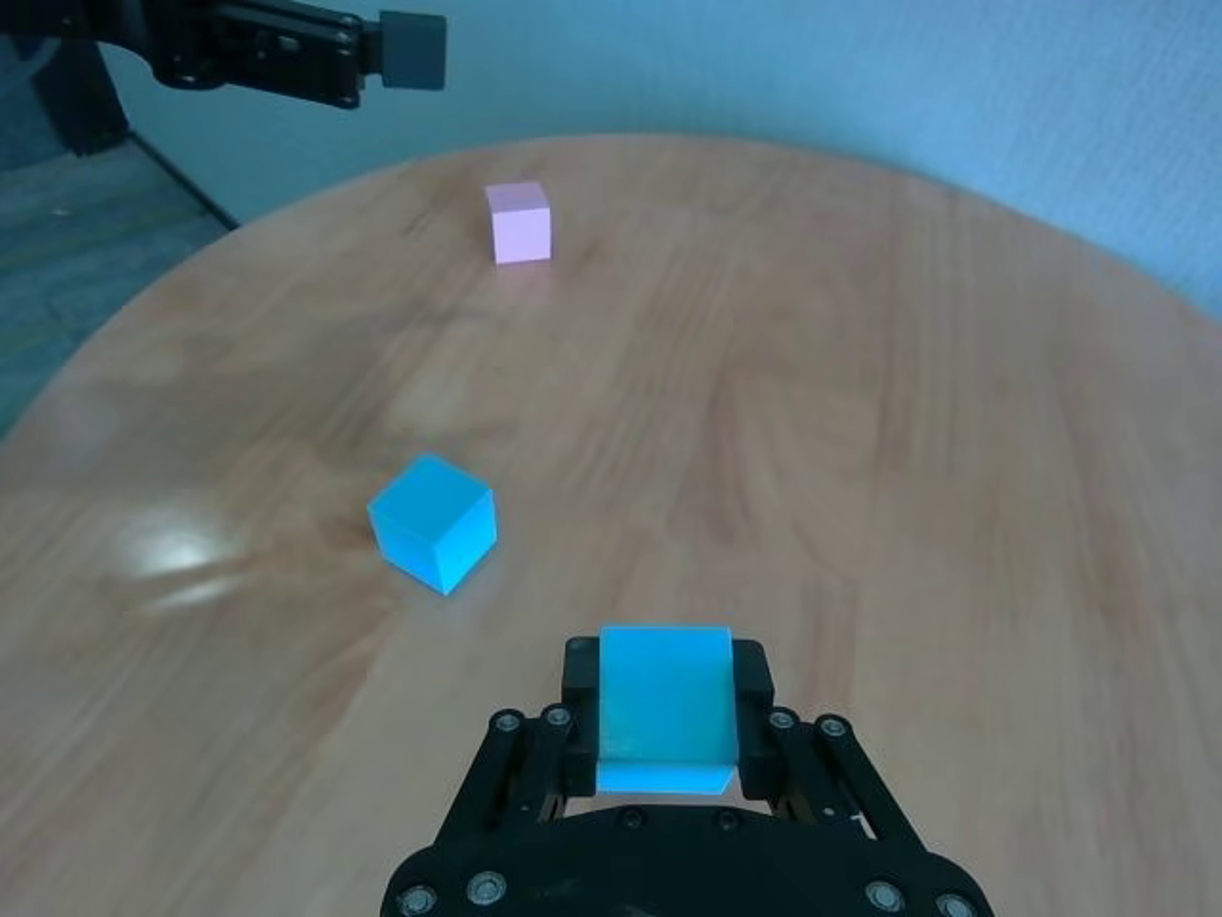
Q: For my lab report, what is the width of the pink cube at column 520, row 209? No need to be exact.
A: 3 cm
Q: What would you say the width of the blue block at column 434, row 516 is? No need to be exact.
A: 4 cm
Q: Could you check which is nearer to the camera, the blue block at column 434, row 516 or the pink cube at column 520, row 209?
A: the blue block
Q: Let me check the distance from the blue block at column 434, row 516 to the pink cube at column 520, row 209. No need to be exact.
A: 20 cm
